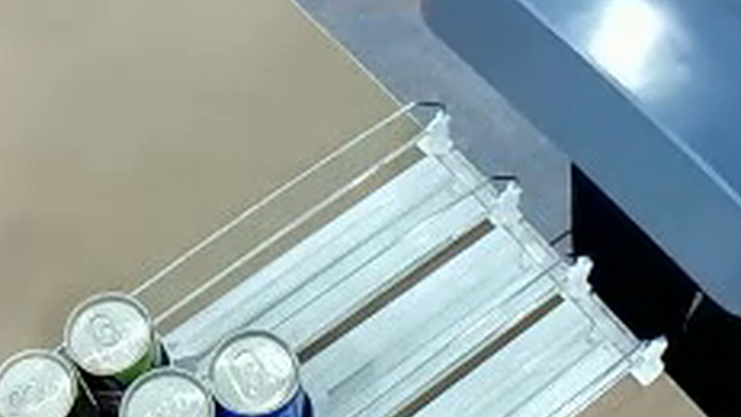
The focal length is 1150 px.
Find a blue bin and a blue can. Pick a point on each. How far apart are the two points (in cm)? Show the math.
Blue bin: at (723, 36), depth ≈ 62.2 cm
Blue can: at (255, 370), depth ≈ 63.2 cm
Difference in the image plane ≈ 32.8 cm
Depth difference = 63.2 - 62.2 = 1.0 cm
Total distance = √(difference in the image plane² + depth difference²) = √(32.8² + 1.0²) = 32.8 cm
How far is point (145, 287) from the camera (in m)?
0.808
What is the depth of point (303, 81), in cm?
87.7
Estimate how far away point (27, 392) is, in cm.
64.3
